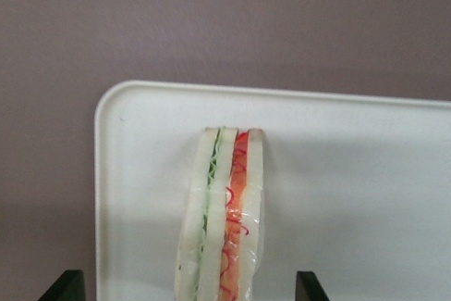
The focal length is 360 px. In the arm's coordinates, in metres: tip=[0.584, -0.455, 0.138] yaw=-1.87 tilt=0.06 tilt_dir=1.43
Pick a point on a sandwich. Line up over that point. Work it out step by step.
Sandwich: at (219, 230)
Where the gripper would land: (204, 229)
Offset right in the picture ≈ 0.009 m
Offset up in the picture ≈ 0.000 m
Picture right, in the arm's axes = (cos(yaw), sin(yaw)) = (cos(-1.87), sin(-1.87)) = (-0.295, -0.956)
Picture up, in the arm's axes = (-sin(yaw), cos(yaw)) = (0.956, -0.295)
Move = offset right · picture right + offset up · picture up = 0.009 · (-0.295, -0.956) + 0.000 · (0.956, -0.295) = (-0.003, -0.009) m
Goal = tip + move = (0.584, -0.455) + (-0.003, -0.009) = (0.581, -0.464) m
Distance to move = √((-0.003)² + (-0.009)²) = 0.009 m
Lined up to begin with (within 0.02 m)? 0.009 < 0.02, so yes
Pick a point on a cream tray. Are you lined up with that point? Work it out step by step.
Cream tray: at (383, 211)
Where the gripper would land: (204, 229)
Offset right in the picture ≈ 0.139 m
Offset up in the picture ≈ -0.015 m, ignoring height (the point only appears above the landing spot because of the viewpoint)
Picture right, in the arm's axes = (cos(yaw), sin(yaw)) = (cos(-1.87), sin(-1.87)) = (-0.295, -0.956)
Picture up, in the arm's axes = (-sin(yaw), cos(yaw)) = (0.956, -0.295)
Move = offset right · picture right + offset up · picture up = 0.139 · (-0.295, -0.956) + (-0.015) · (0.956, -0.295) = (-0.055, -0.128) m
Goal = tip + move = (0.584, -0.455) + (-0.055, -0.128) = (0.529, -0.583) m
Distance to move = √((-0.055)² + (-0.128)²) = 0.139 m
Lined up (within 0.02 m)? 0.139 ≥ 0.02, so no
